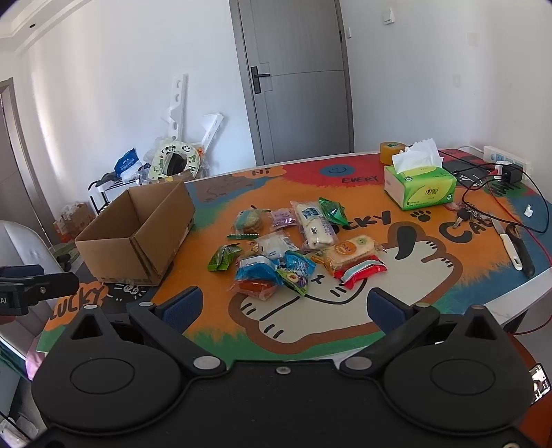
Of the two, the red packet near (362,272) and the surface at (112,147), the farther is the surface at (112,147).
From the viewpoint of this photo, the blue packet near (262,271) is 32.0 centimetres away.
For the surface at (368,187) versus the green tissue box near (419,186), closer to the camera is the green tissue box near (419,186).
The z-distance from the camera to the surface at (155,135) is 189.9 centimetres.
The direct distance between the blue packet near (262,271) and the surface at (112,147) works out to 231.6 centimetres.
